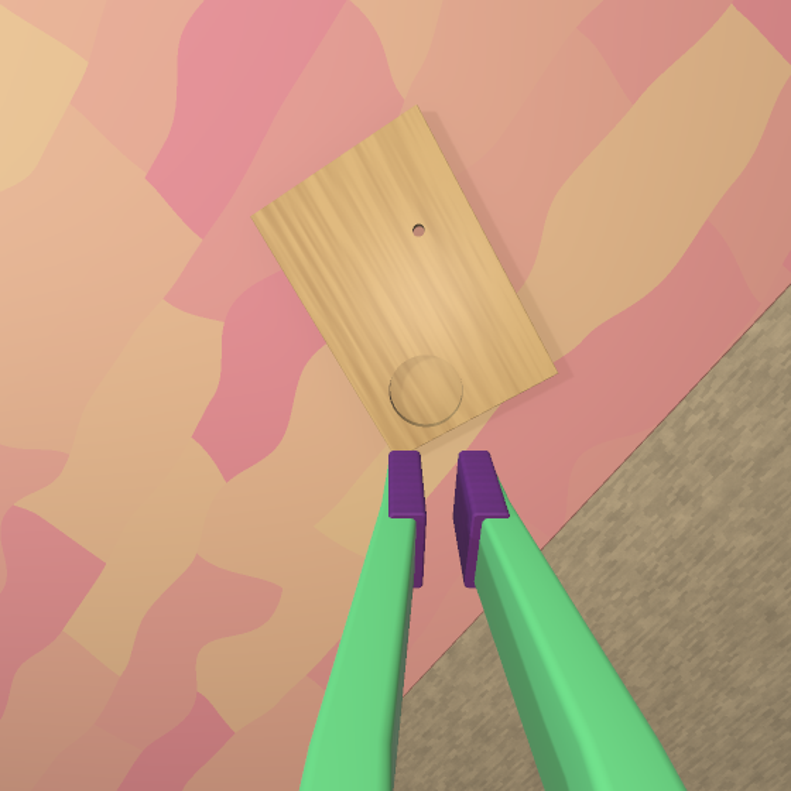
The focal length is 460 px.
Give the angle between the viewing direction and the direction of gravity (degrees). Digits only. 13
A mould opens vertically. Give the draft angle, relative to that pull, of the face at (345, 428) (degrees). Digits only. 90
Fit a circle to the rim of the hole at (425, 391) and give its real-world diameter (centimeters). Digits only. 5
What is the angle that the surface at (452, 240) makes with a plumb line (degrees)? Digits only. 90
